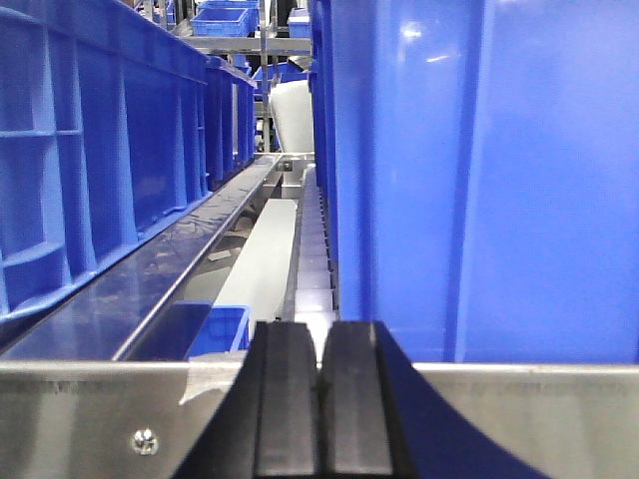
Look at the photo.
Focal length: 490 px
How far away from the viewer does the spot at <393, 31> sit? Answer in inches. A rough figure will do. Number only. 7
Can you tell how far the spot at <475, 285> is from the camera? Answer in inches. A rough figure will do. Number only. 8
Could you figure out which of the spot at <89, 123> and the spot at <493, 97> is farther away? spot at <89, 123>
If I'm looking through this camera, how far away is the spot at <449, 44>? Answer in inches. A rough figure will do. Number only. 7
